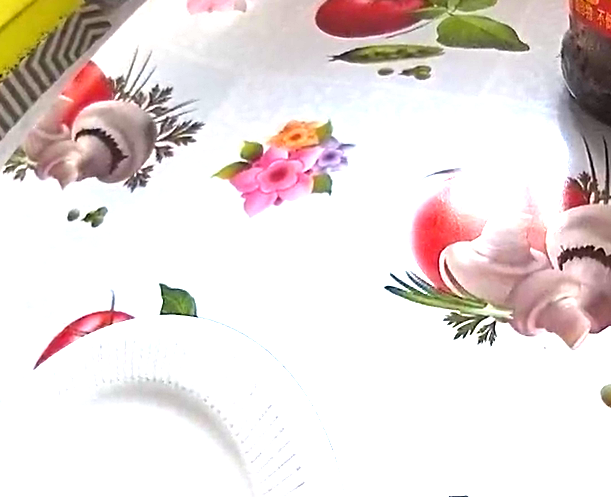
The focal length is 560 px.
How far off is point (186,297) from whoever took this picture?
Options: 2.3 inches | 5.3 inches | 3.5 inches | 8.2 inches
8.2 inches
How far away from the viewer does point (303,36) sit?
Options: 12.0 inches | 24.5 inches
12.0 inches
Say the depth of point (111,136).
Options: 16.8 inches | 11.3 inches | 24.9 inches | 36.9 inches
11.3 inches
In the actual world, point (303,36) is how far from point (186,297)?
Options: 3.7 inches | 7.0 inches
7.0 inches
